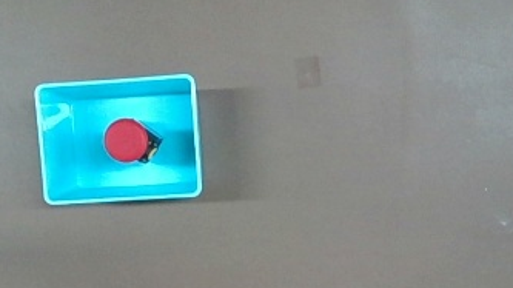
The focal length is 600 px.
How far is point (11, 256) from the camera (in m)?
0.619
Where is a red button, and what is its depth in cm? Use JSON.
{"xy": [128, 140], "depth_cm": 52.3}
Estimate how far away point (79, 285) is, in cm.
61.9
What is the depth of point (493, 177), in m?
0.590
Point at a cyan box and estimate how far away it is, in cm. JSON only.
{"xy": [57, 142], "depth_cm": 56.2}
